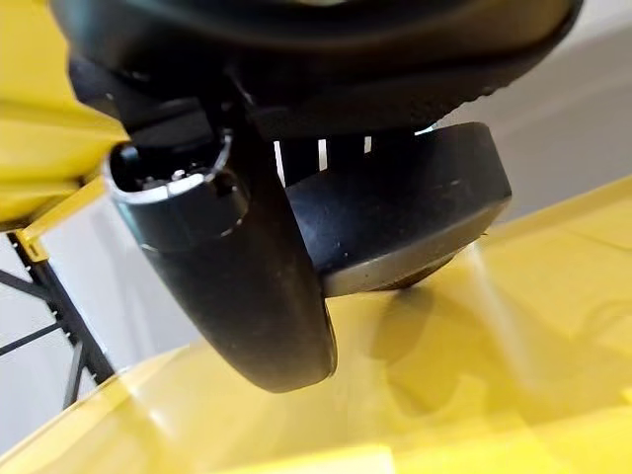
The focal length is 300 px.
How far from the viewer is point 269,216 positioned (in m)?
0.064

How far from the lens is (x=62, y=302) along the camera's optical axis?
574mm

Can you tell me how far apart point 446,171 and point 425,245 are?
21mm

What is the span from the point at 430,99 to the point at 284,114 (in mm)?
30

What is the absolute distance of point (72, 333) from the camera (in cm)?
57.7

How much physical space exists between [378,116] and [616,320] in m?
0.203

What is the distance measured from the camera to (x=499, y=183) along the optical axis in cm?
8.2

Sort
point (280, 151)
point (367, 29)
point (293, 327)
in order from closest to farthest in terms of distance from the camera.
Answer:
point (367, 29), point (293, 327), point (280, 151)

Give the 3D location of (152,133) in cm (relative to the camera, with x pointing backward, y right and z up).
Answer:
(-5.8, -3.1, 2.2)

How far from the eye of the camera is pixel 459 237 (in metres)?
0.079

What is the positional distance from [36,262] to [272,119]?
0.719 meters

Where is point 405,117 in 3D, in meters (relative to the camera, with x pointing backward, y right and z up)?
(-0.067, 0.020, 0.029)

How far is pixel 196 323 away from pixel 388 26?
74mm

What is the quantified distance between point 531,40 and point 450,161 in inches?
1.25

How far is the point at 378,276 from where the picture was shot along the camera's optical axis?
0.082 metres

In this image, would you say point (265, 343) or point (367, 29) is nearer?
point (367, 29)

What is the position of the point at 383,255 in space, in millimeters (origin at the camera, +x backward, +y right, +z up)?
(-79, 18, -2)

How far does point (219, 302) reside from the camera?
0.223ft

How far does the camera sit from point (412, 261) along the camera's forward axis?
8.0 cm

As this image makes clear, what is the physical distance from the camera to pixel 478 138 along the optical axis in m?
0.083

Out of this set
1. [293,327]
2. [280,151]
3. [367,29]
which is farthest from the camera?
[280,151]

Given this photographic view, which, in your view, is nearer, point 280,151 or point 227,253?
point 227,253

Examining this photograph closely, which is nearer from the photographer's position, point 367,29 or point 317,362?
point 367,29
